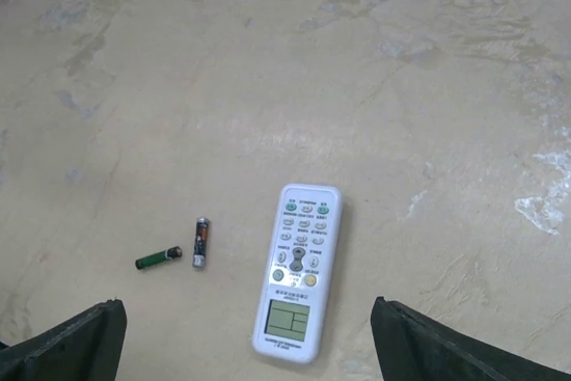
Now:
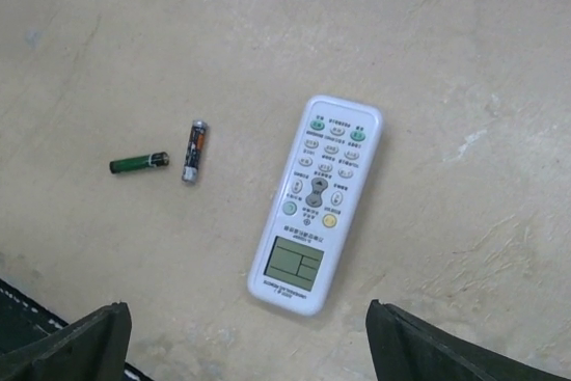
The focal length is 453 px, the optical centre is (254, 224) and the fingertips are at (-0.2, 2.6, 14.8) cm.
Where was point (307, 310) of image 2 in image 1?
[304, 358]
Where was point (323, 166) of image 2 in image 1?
[299, 238]
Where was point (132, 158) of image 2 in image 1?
[152, 255]
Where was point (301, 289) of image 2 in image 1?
[296, 340]
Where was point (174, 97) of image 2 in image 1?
[181, 202]
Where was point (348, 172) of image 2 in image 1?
[319, 239]
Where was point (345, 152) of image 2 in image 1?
[315, 224]
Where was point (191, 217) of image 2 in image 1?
[203, 296]
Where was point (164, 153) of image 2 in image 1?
[177, 247]
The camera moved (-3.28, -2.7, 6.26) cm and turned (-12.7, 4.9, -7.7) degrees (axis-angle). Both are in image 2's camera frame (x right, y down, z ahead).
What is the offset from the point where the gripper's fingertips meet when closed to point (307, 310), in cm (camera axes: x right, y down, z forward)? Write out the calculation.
Same point in image 1: (304, 358)
Lens distortion: small
Corrected for the turn = (304, 358) rotated by (12.7, -4.9, 7.7) degrees = (253, 256)
Shift in x = 253 - 307 = -54 px
Pixels from centre = 253 - 254 = -1 px
Depth = (focal length × move right - pixels from centre × move ahead) / shift = (453 × (-3.28) - (-1) × 6.26) / (-54) = (-1485.84 - (-6.26)) / (-54) = -1479.58 / (-54) = 27.4 cm
Right of the camera = (x - centre x) × depth / focal length = (307 - 254) × 27.4 / 453 = 3.2 cm
Down from the camera = (y - centre y) × depth / focal length = (310 - 224) × 27.4 / 453 = 5.2 cm
Offset = (right, down, depth) - fingertips = (3.2, 5.2, 27.4) - (-0.2, 2.6, 14.8) = (3.4, 2.6, 12.6) cm
Between the fingers? no
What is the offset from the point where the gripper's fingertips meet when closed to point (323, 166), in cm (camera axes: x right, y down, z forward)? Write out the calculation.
Same point in image 1: (299, 238)
Lens distortion: small
Corrected for the turn = (299, 238) rotated by (12.7, -4.9, 7.7) degrees = (265, 140)
Shift in x = 265 - 323 = -58 px
Pixels from centre = 265 - 254 = 11 px
Depth = (focal length × move right - pixels from centre × move ahead) / shift = (453 × (-3.28) - 11 × 6.26) / (-58) = (-1485.84 - 68.86) / (-58) = -1554.7 / (-58) = 26.8 cm
Right of the camera = (x - centre x) × depth / focal length = (323 - 254) × 26.8 / 453 = 4.1 cm
Down from the camera = (y - centre y) × depth / focal length = (166 - 224) × 26.8 / 453 = -3.4 cm
Offset = (right, down, depth) - fingertips = (4.1, -3.4, 26.8) - (-0.2, 2.6, 14.8) = (4.3, -6.0, 12.0) cm
Between the fingers? no
